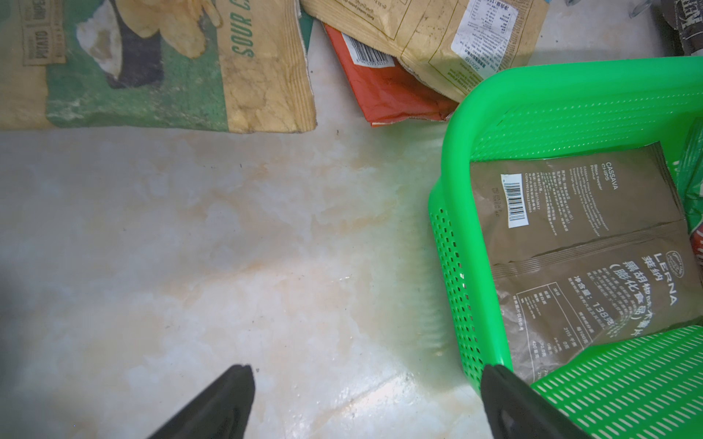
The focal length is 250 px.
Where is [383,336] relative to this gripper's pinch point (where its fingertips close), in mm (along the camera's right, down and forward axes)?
(21, 35, 116)

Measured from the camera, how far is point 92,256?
0.167 m

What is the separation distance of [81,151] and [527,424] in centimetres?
28.0

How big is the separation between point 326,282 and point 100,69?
0.179 m

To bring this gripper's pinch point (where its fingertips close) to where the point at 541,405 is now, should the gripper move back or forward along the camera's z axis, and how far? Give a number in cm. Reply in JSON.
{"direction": "back", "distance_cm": 2.6}

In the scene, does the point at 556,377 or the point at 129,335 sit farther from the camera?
the point at 556,377

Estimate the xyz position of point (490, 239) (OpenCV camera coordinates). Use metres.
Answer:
(0.122, 0.007, 0.228)

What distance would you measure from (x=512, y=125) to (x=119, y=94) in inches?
9.87

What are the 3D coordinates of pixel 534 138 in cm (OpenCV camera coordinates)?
(15.2, -7.5, 21.3)

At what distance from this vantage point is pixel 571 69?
0.159 meters

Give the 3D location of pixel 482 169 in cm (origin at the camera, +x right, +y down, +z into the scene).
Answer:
(11.9, -5.5, 23.6)

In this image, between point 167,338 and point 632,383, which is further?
point 632,383

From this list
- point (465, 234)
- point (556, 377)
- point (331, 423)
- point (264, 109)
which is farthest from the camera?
point (556, 377)

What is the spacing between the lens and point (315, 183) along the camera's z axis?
0.208 metres

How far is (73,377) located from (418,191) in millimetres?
280

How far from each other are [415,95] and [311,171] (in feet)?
0.375

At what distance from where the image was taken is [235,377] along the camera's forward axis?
82 mm

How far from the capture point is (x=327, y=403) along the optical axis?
7.67 inches

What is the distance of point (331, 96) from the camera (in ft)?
0.716

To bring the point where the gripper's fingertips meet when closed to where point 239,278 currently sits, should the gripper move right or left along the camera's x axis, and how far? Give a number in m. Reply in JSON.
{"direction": "left", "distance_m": 0.091}

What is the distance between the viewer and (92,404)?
0.160 m

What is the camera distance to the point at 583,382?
221mm

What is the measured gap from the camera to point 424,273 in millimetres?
225

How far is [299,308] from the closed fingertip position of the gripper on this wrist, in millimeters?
112

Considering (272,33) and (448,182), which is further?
(272,33)

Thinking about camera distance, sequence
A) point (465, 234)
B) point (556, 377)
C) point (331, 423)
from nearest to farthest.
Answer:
point (465, 234) → point (331, 423) → point (556, 377)

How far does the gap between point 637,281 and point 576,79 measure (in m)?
0.197
